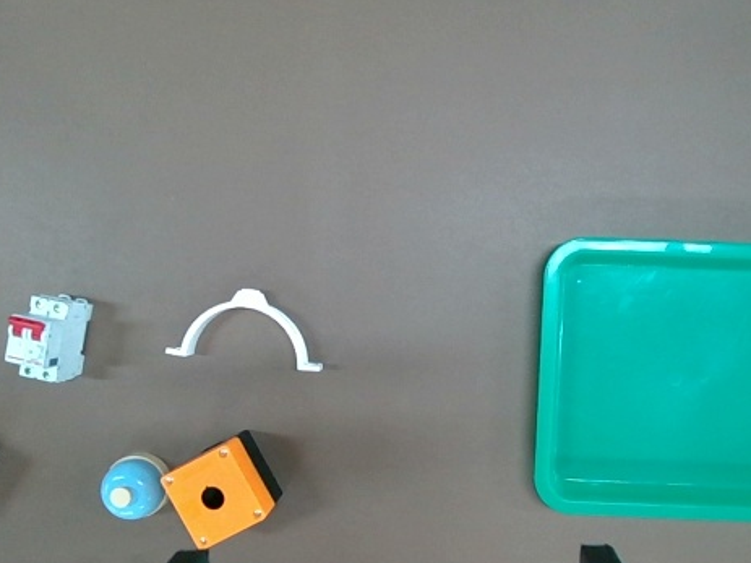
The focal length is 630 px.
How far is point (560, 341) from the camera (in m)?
0.609
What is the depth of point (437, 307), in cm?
61.7
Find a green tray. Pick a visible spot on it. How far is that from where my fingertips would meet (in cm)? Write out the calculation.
Where the fingertips would meet: pixel (395, 558), depth ~ 16.4 cm
Green tray: pixel (716, 385), depth ~ 61.5 cm
Ahead = object depth - fingertip depth = 61.5 - 16.4 = 45.1 cm
Right of the fingertips ~ 28.5 cm
Down from the fingertips ~ -0.6 cm
Straight-line distance = sqrt(ahead**2 + right**2 + down**2) = sqrt(45.1**2 + 28.5**2 + (-0.6)**2) = 53.4 cm
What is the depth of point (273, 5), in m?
0.598
